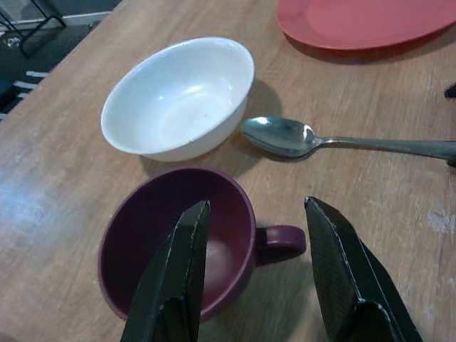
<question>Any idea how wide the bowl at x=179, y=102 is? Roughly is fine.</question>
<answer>around 15 centimetres</answer>
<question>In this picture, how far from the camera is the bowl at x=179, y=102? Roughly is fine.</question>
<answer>around 32 centimetres</answer>
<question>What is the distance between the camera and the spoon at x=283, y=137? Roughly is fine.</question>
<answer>around 25 centimetres</answer>
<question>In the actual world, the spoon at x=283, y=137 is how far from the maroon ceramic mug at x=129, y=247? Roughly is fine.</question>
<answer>around 15 centimetres</answer>
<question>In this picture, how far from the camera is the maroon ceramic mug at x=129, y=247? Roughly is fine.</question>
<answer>around 19 centimetres</answer>
